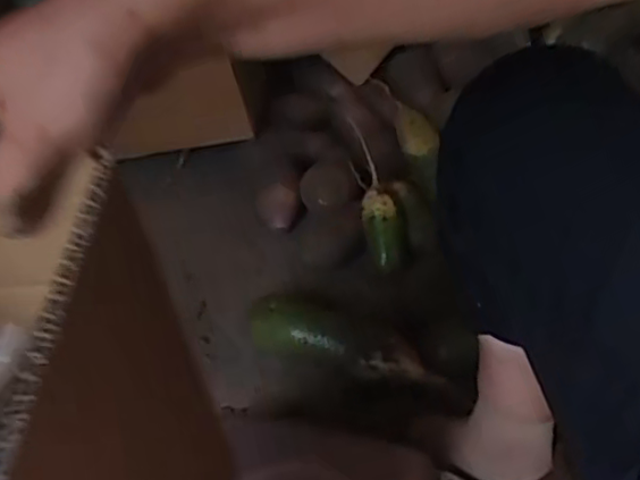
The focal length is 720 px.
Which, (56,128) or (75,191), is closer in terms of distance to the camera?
(56,128)

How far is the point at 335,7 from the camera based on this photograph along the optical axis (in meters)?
0.30

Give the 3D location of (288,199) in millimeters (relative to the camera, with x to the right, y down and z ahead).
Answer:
(-45, -58, 1049)

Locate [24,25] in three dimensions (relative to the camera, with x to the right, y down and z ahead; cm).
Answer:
(-11.0, -8.0, 27.4)

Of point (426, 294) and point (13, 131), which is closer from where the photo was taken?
point (13, 131)

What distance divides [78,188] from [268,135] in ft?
2.97

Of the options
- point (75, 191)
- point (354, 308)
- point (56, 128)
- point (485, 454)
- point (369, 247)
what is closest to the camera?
point (56, 128)

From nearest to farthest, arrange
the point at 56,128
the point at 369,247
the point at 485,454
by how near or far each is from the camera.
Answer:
1. the point at 56,128
2. the point at 485,454
3. the point at 369,247

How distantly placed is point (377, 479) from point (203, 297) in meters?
0.40

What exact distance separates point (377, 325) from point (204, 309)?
0.839 ft

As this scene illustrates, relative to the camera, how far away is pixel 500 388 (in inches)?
24.93

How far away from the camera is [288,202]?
104.7 cm

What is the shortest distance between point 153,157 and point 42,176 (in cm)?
91.6

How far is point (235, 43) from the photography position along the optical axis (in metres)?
0.31

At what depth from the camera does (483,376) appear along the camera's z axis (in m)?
0.65

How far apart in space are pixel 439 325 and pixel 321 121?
0.48 metres

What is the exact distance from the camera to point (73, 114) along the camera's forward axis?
10.46 inches

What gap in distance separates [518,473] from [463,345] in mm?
177

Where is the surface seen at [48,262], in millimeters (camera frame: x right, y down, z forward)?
(-126, 11, 332)

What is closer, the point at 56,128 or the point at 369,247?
the point at 56,128

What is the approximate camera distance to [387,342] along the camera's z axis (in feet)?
2.70

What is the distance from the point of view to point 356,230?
1.01m

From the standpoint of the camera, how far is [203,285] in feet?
3.22
